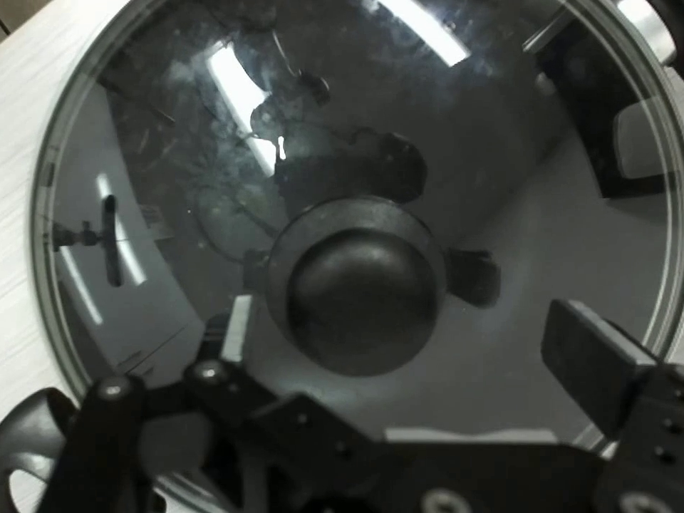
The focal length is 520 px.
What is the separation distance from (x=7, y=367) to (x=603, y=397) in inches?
13.01

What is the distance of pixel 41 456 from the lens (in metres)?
0.227

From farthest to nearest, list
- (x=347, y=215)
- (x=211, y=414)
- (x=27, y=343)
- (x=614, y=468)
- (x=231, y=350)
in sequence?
(x=27, y=343)
(x=347, y=215)
(x=231, y=350)
(x=211, y=414)
(x=614, y=468)

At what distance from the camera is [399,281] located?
0.164 meters

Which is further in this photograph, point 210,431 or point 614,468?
point 210,431

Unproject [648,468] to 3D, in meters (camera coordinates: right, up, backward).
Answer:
(0.047, -0.033, -0.084)

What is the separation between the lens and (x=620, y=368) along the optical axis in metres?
0.131

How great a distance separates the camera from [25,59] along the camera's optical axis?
0.902 ft

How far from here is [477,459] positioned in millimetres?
94

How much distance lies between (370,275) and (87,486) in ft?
0.333

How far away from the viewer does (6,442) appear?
0.221 metres

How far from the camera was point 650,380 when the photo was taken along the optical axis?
12.0 centimetres

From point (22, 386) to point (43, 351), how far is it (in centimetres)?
2.9

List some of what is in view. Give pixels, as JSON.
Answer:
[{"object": "lid", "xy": [529, 157]}]

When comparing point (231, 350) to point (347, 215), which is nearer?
point (231, 350)

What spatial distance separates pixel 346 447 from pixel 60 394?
0.676 feet

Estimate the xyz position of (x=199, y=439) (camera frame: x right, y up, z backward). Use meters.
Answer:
(-0.031, -0.040, -0.111)

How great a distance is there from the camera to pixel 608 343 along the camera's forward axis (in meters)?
0.135
